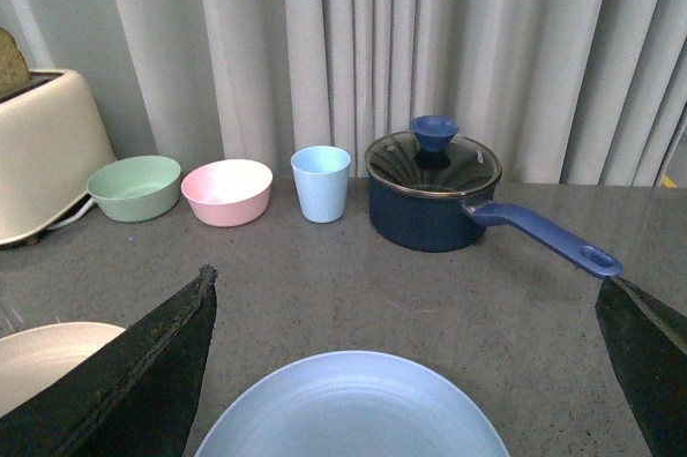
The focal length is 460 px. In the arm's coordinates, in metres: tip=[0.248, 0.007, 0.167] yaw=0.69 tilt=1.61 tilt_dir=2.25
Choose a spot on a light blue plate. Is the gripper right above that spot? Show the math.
Light blue plate: at (355, 411)
Spot straight below the gripper: below the image
Offset right in the image ≈ -0.023 m
Offset up in the image ≈ 0.160 m
Image right, in the arm's axes = (cos(yaw), sin(yaw)) = (cos(0.69), sin(0.69)) = (0.771, 0.637)
Image up, in the arm's axes = (-sin(yaw), cos(yaw)) = (-0.637, 0.771)
Move = offset right * image right + offset up * image up = -0.023 * (0.771, 0.637) + 0.160 * (-0.637, 0.771) = (-0.120, 0.109) m
Target = tip + move = (0.248, 0.007) + (-0.120, 0.109) = (0.128, 0.116) m
Distance to move = sqrt((-0.120)^2 + 0.109^2) = 0.162 m
Lined up (within 0.02 m)? 0.162 >= 0.02, so no
